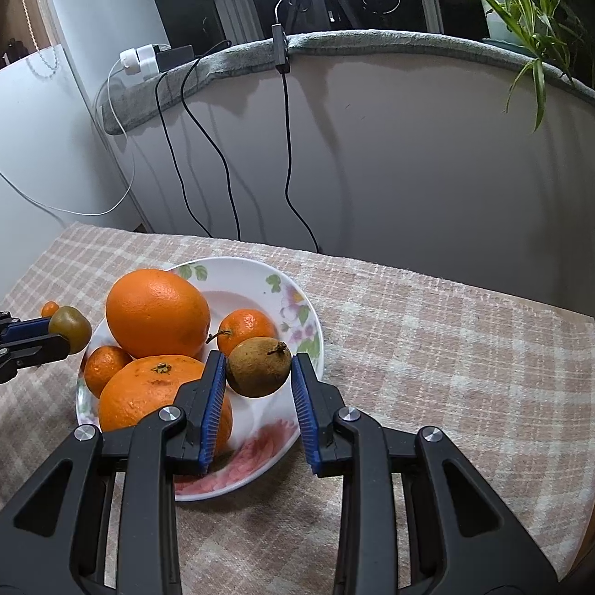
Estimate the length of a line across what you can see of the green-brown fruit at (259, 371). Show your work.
Real span ~ 2.7 cm
Endpoints: (259, 337), (259, 397)
Span in pixels = 397 - 337 = 60 px
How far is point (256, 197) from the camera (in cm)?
46.6
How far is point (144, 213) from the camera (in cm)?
65.4
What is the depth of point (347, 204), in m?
0.39
